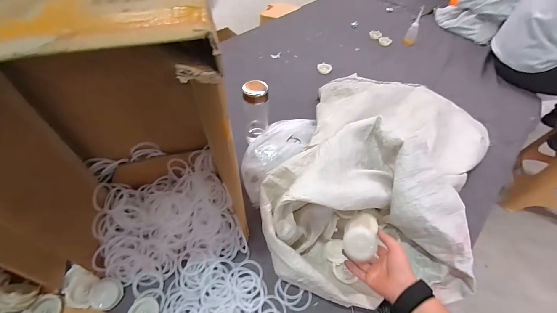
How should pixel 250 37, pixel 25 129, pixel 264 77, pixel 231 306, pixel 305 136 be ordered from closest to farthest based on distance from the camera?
pixel 25 129 < pixel 231 306 < pixel 305 136 < pixel 264 77 < pixel 250 37

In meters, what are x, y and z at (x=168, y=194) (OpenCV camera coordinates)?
(-0.242, 0.084, 0.571)

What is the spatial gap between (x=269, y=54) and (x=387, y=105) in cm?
61.7

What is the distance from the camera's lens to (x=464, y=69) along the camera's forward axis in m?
1.169

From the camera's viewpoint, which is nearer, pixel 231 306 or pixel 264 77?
pixel 231 306

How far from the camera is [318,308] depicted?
20.87 inches

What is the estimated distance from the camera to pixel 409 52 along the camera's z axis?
4.181 ft

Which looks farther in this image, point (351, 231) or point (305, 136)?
point (305, 136)

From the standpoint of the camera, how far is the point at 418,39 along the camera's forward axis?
1.332 m

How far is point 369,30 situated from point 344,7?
0.356 m

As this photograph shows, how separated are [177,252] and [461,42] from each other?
160.4cm

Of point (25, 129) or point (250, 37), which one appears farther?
point (250, 37)

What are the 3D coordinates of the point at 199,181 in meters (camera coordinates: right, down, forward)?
(-0.169, 0.054, 0.559)

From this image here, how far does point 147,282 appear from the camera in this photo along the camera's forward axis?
548 mm

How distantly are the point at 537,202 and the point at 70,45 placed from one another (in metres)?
2.203

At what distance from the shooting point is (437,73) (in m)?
1.163

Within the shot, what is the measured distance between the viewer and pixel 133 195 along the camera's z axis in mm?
594

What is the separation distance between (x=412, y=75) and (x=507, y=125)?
0.414m

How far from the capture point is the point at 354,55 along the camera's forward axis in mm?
1186

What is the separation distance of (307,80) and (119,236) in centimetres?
84.3

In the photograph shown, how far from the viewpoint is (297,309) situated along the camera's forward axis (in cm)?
52.5

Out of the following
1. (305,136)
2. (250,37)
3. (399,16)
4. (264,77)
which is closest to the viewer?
(305,136)

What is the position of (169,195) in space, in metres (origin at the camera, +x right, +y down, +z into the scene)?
(-0.237, 0.086, 0.569)
